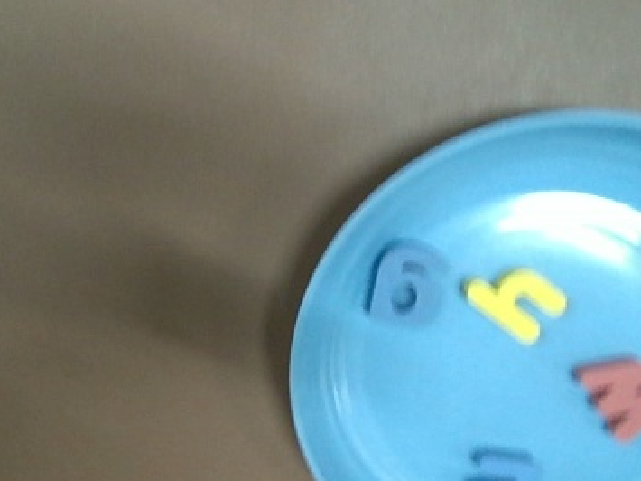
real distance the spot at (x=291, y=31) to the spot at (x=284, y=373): 13.5 cm
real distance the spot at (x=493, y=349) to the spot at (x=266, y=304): 9.3 cm
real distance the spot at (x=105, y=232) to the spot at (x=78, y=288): 2.8 cm
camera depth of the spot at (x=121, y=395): 29.6 cm
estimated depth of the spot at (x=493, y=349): 28.4 cm
